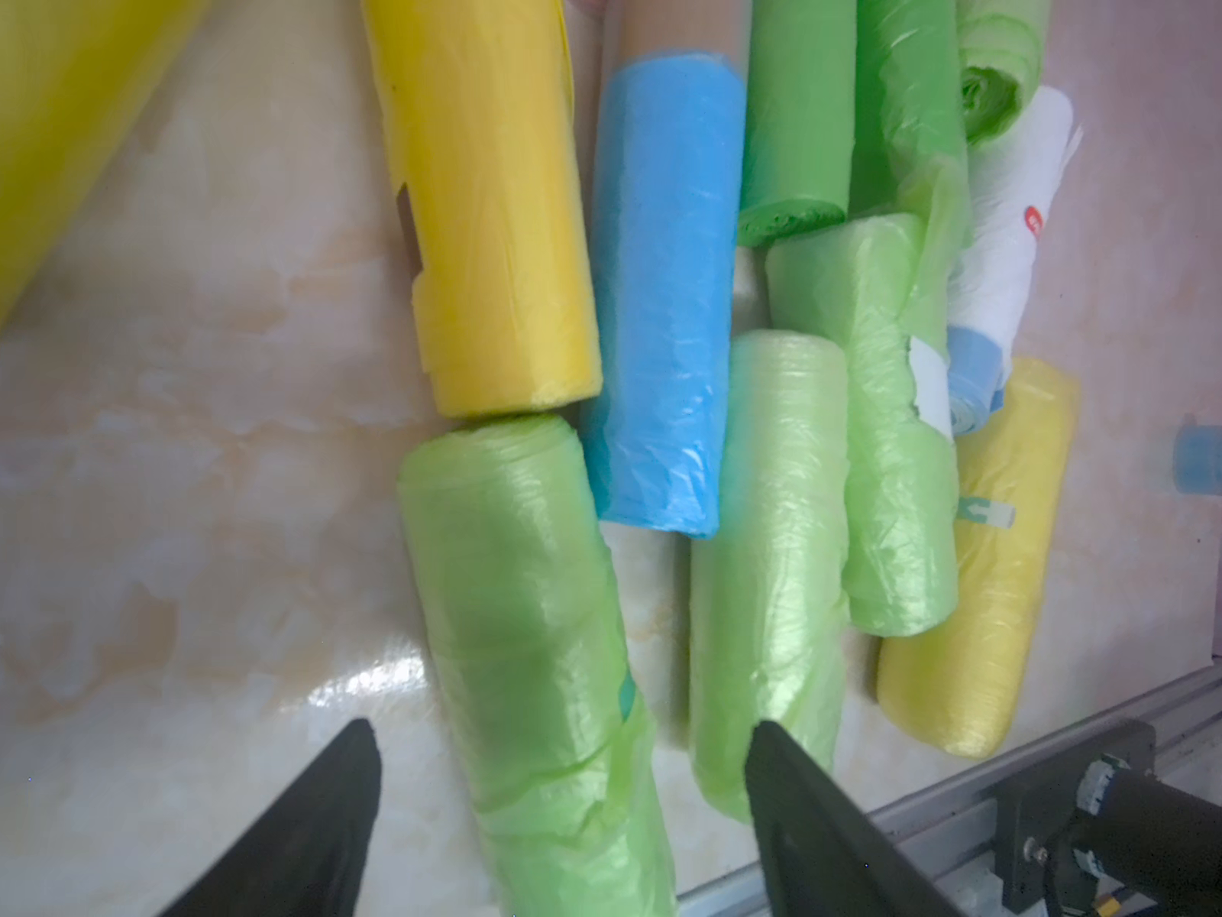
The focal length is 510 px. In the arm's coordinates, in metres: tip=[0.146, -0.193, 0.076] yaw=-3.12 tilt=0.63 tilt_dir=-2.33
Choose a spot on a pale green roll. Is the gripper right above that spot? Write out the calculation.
Pale green roll: pixel (521, 571)
Spot straight below the gripper: (507, 683)
Error right in the image ≈ 0.003 m
Error up in the image ≈ 0.025 m
Image right, in the arm's axes = (cos(yaw), sin(yaw)) = (cos(-3.12), sin(-3.12)) = (-1.000, -0.022)
Image up, in the arm's axes = (-sin(yaw), cos(yaw)) = (0.022, -1.000)
Move = error right × image right + error up × image up = 0.003 × (-1.000, -0.022) + 0.025 × (0.022, -1.000) = (-0.002, -0.025) m
New position = tip + move = (0.146, -0.193) + (-0.002, -0.025) = (0.144, -0.218) m
Length of the move = √((-0.002)² + (-0.025)²) = 0.025 m
Lined up (within 0.02 m)? 0.025 ≥ 0.02, so no
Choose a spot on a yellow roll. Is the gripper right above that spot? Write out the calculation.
Yellow roll: pixel (495, 205)
Spot straight below the gripper: (507, 683)
Error right in the image ≈ -0.003 m
Error up in the image ≈ 0.102 m
Image right, in the arm's axes = (cos(yaw), sin(yaw)) = (cos(-3.12), sin(-3.12)) = (-1.000, -0.022)
Image up, in the arm's axes = (-sin(yaw), cos(yaw)) = (0.022, -1.000)
Move = error right × image right + error up × image up = -0.003 × (-1.000, -0.022) + 0.102 × (0.022, -1.000) = (0.005, -0.102) m
New position = tip + move = (0.146, -0.193) + (0.005, -0.102) = (0.151, -0.295) m
Length of the move = √(0.005² + (-0.102)²) = 0.102 m
Lined up (within 0.02 m)? 0.102 ≥ 0.02, so no
